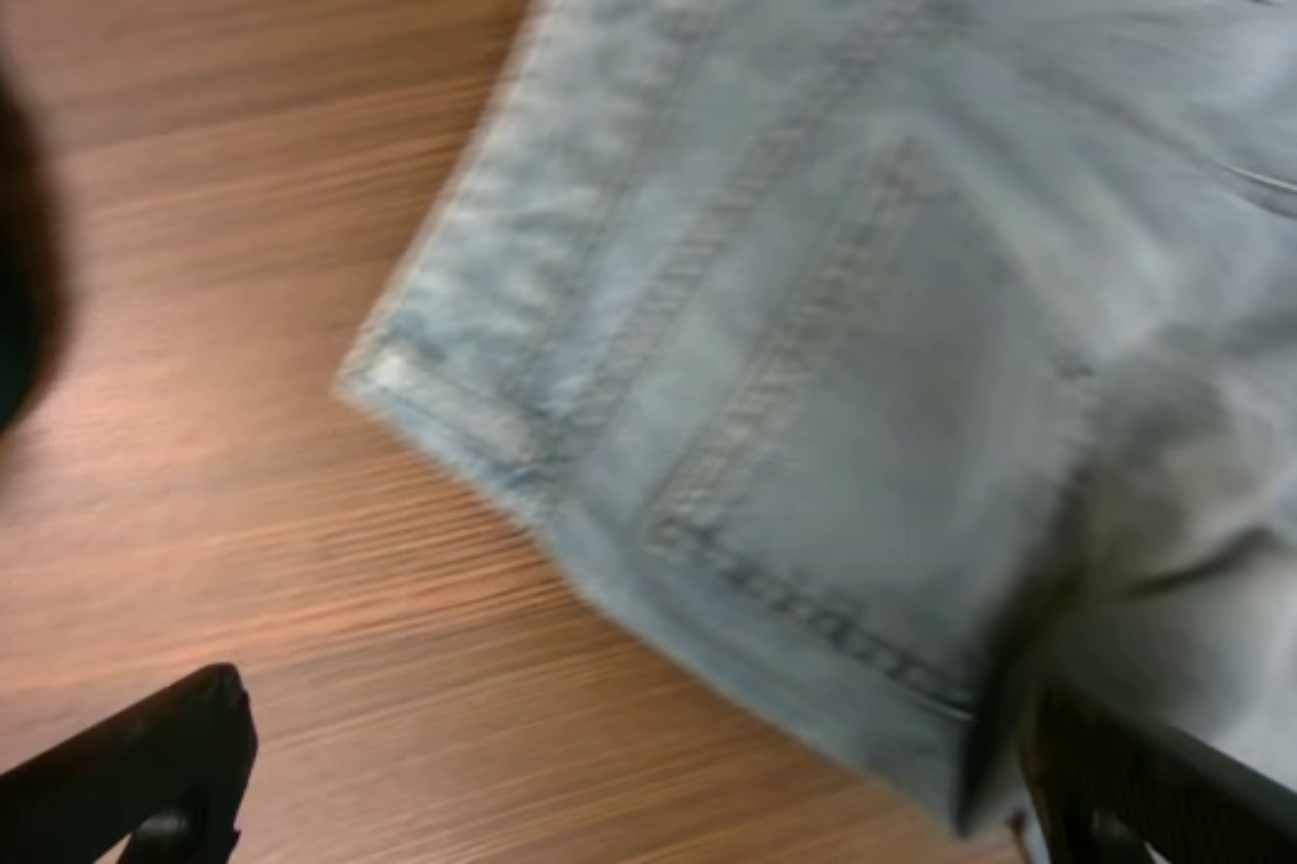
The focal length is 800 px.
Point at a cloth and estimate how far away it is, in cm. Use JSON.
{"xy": [897, 321], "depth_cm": 24.0}
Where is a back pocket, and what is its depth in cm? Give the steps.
Position in the image: (857, 496)
Edge pixels: (799, 624), (1012, 263)
Apparent span = sqrt((1012 - 799)**2 + (624 - 263)**2) = 419 px
True span ~ 12.9 cm
Depth = focal length * true span / apparent span = 800 * 12.9 / 419 = 24.6 cm
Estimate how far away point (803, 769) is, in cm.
24.5
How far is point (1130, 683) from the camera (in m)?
0.257
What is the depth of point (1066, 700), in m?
0.087
